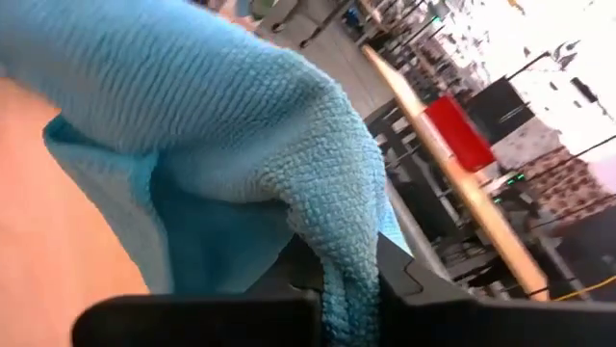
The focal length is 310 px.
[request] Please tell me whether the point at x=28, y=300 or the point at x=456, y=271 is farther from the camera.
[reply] the point at x=456, y=271
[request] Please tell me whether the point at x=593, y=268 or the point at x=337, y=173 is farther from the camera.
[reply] the point at x=593, y=268
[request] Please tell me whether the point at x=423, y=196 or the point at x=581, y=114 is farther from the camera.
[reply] the point at x=581, y=114
